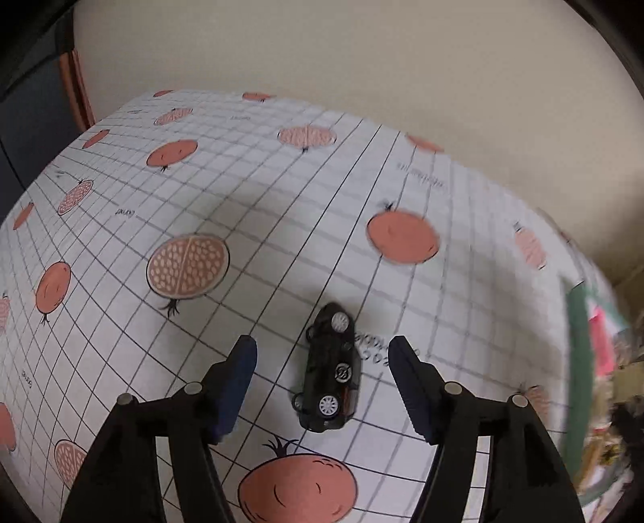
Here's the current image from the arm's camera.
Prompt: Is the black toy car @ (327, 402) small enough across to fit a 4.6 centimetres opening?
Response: yes

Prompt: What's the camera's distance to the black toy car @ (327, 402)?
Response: 11.1 centimetres

